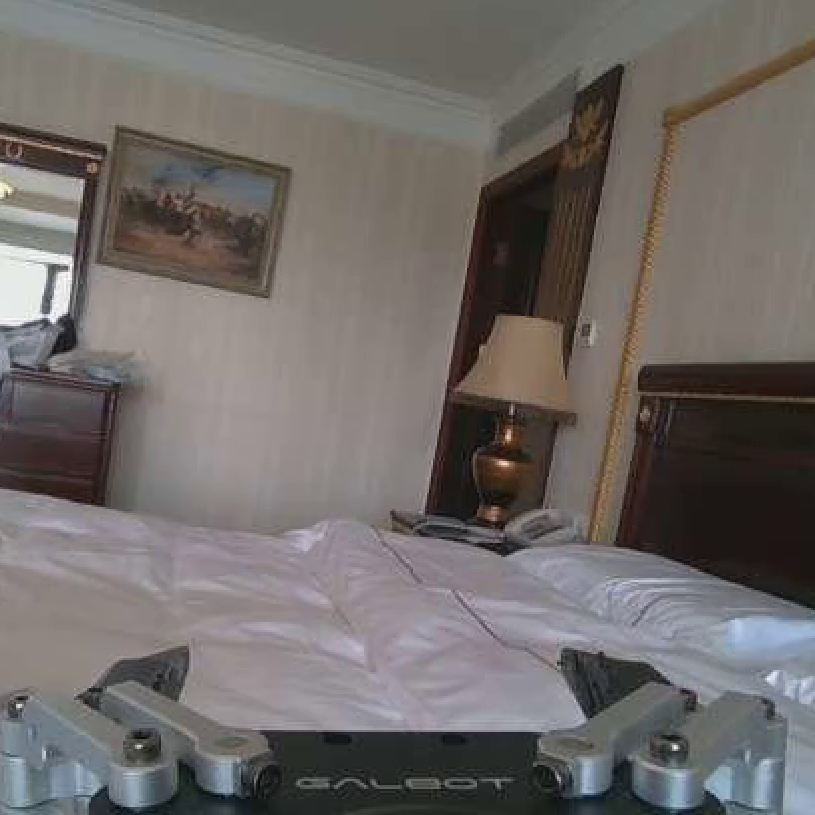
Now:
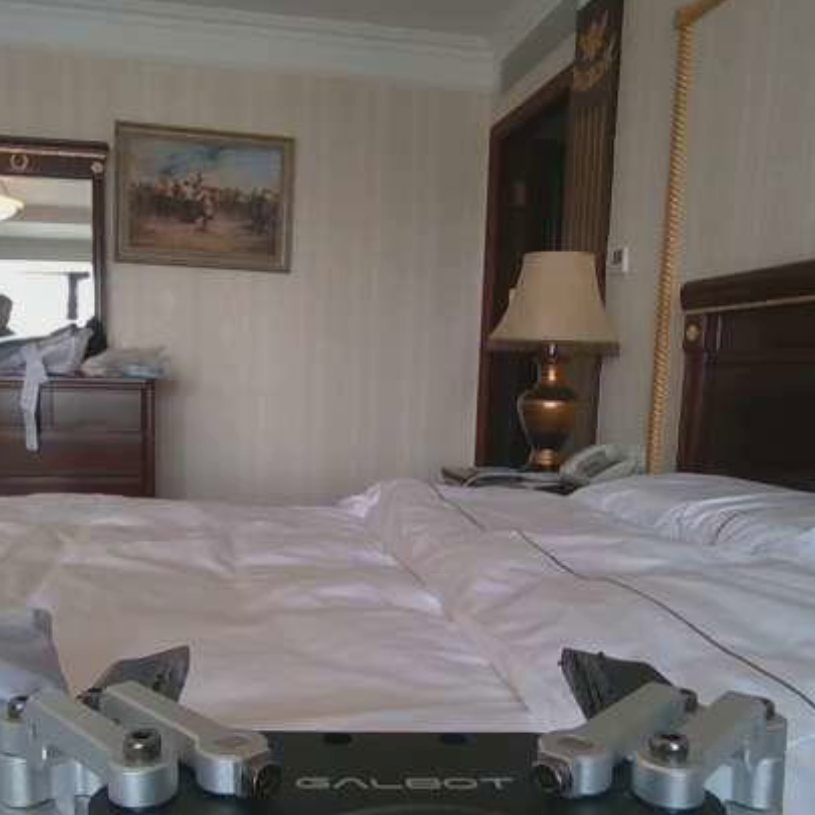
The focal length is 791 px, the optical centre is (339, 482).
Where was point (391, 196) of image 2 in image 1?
[377, 238]
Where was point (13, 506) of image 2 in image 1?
out of view
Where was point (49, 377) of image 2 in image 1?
[13, 368]
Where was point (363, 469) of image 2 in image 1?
[315, 501]
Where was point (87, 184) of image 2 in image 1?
[79, 182]
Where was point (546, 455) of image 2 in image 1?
[493, 512]
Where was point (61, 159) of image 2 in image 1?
[57, 155]
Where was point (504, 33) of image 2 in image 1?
[505, 100]
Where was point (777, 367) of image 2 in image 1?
[719, 459]
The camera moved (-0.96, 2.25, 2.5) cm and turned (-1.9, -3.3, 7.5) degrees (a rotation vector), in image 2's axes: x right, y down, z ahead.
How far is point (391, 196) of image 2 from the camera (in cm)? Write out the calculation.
In image 1: (377, 238)
Lens distortion: small
Without the rotation = (377, 238) rotated by (1.9, 3.3, -7.5) degrees = (389, 202)
Disparity in y = 202 - 196 = 6 px, too small to triangulate
Estimated depth ≈ 379.9 cm
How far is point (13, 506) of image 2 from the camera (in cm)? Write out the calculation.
In image 1: out of view, so can't triangulate
Estimated depth ≈ 169.8 cm
